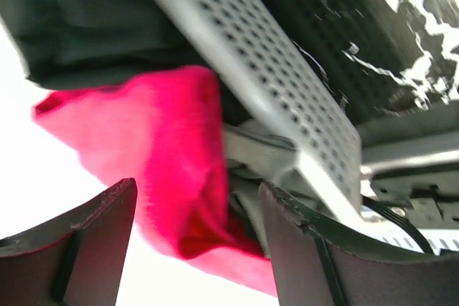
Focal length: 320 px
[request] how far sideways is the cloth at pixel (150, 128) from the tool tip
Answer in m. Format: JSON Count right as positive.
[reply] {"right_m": -0.024}
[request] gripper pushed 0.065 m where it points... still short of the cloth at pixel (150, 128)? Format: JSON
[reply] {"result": false}
